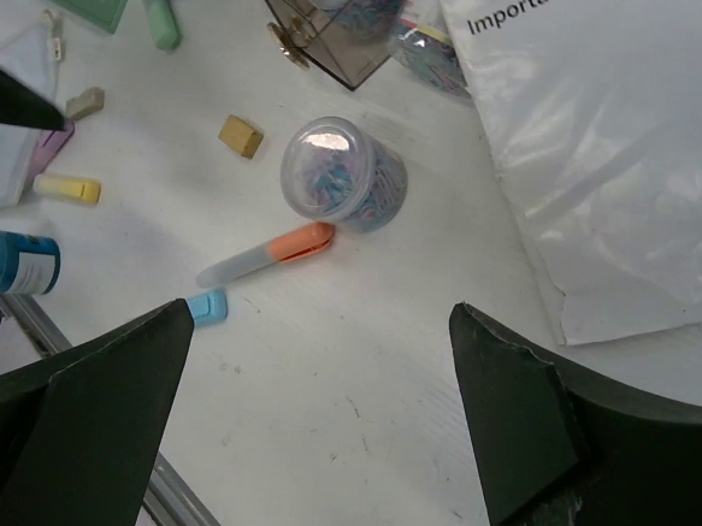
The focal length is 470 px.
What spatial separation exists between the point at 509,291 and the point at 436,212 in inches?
2.50

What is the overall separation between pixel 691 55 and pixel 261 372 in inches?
11.90

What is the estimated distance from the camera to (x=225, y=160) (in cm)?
38.3

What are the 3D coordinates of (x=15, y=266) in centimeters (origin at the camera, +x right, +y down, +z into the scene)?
(-33.8, 0.4, 46.1)

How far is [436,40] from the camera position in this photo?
0.788 feet

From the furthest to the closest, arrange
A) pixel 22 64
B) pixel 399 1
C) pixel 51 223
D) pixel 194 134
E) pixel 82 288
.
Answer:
pixel 22 64, pixel 51 223, pixel 82 288, pixel 194 134, pixel 399 1

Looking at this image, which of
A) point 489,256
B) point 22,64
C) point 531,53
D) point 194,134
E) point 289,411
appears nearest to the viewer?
point 531,53

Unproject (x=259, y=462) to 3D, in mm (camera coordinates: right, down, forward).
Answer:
(-65, 143, 334)

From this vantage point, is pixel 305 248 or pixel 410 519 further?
pixel 305 248

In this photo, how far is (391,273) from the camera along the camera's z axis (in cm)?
29.5

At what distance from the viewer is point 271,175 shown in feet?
1.166

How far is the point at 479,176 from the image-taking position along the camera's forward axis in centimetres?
27.3

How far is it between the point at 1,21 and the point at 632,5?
778 millimetres

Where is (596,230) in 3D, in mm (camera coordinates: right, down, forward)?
(114, -15, 220)

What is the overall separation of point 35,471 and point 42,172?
57.6cm

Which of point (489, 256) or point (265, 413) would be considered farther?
point (265, 413)

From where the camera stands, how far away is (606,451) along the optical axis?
0.216 feet

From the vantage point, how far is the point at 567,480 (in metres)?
0.077

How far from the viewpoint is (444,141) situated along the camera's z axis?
0.938 feet

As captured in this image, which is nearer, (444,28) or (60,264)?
(444,28)

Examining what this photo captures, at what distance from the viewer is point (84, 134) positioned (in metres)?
0.499

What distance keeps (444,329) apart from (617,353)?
87mm

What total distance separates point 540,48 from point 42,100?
0.263 m
